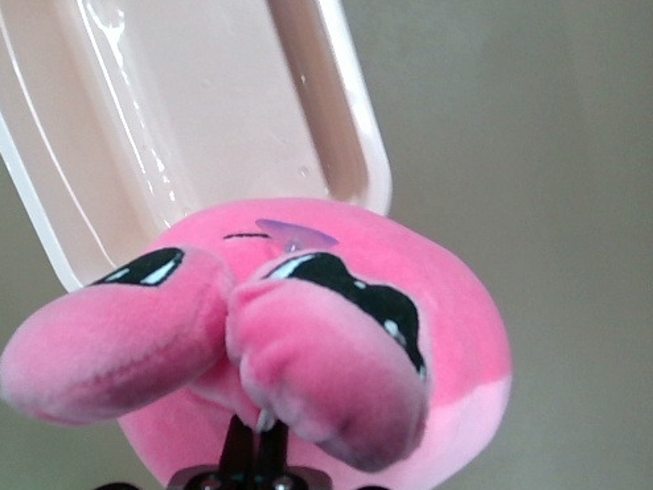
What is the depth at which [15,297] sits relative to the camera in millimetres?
493

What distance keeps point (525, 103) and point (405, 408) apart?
40.2 centimetres

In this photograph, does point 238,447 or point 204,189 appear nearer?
point 238,447

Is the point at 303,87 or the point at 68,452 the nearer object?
the point at 303,87

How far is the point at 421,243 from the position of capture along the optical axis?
0.21 meters

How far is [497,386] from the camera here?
0.20 metres

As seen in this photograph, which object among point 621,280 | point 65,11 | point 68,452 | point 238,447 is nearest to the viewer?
point 238,447

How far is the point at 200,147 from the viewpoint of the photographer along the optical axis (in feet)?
1.53

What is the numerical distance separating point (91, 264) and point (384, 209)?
0.22 m

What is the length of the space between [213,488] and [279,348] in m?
0.04

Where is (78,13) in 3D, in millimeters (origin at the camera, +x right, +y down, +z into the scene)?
(-219, -205, 443)

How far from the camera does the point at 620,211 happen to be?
0.48 meters

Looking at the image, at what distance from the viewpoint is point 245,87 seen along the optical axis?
1.495 feet

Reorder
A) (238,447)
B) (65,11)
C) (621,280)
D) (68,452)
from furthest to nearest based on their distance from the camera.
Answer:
1. (68,452)
2. (621,280)
3. (65,11)
4. (238,447)

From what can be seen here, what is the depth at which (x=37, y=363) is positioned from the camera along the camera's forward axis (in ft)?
0.39

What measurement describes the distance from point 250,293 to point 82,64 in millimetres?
408

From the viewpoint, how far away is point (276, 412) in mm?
128

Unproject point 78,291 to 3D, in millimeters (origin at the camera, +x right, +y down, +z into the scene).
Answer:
(-72, 13, 144)

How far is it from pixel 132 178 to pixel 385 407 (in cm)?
41.1

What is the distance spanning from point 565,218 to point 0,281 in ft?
1.79

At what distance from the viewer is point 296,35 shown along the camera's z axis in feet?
1.46

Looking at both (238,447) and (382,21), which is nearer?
(238,447)

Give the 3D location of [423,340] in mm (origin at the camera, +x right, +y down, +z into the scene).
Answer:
(27, 27, 144)
